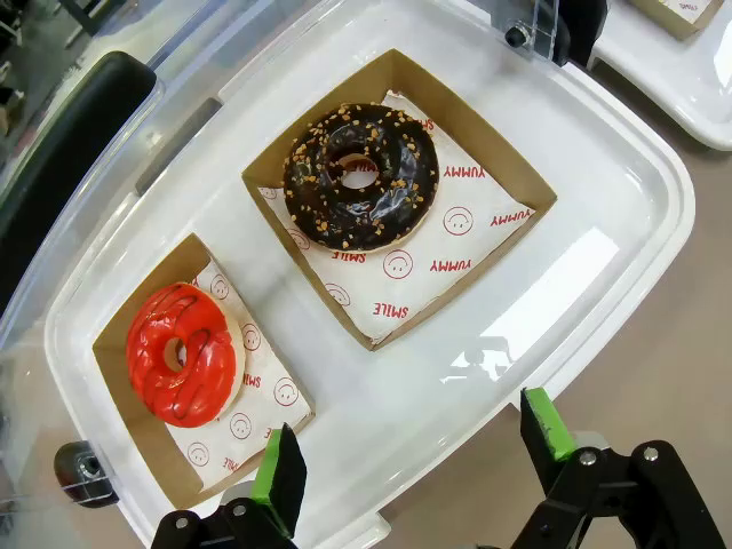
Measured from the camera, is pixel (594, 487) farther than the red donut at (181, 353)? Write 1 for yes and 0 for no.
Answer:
0
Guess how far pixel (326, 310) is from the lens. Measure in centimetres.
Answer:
Roughly 25.3 centimetres
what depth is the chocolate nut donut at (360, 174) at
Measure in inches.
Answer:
Roughly 9.4 inches
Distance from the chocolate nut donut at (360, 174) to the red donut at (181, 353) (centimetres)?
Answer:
Roughly 16.0 centimetres
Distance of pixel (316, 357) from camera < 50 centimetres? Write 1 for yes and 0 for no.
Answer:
1
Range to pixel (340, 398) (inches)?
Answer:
Roughly 9.7 inches
